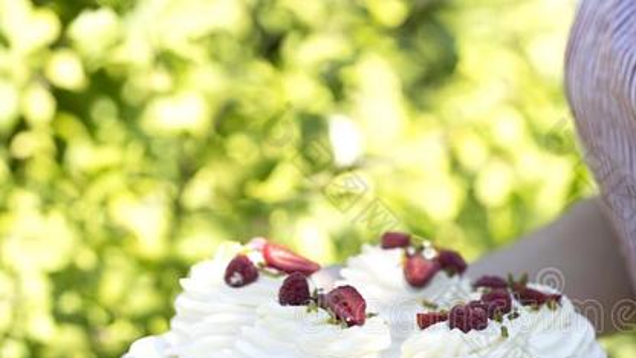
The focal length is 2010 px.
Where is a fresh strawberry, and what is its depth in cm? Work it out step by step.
Position in the image: (288, 260)
Edge pixels: (263, 251), (318, 270)
Span in pixels = √((318 - 263)² + (270 - 251)²) = 58 px
Real span ≈ 3.3 cm
Depth = focal length · real span / span in pixels = 2010 · 3.3 / 58 = 114.4 cm
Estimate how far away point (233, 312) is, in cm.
112.0
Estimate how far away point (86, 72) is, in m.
1.517
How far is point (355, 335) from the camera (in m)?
1.071
